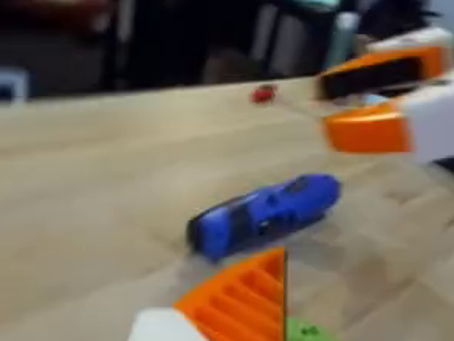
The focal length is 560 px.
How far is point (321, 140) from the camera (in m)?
0.81
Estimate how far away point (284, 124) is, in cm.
82.1
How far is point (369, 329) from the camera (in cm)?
47.6
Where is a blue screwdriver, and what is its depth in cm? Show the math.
Pixel: (264, 214)
Endpoints: (256, 191), (274, 240)
Size in the image = sqrt((274 - 256)**2 + (240 - 191)**2) = 52 px
Actual size ~ 5.1 cm
Depth = focal length * actual size / size in the image = 560 * 5.1 / 52 = 54.9 cm
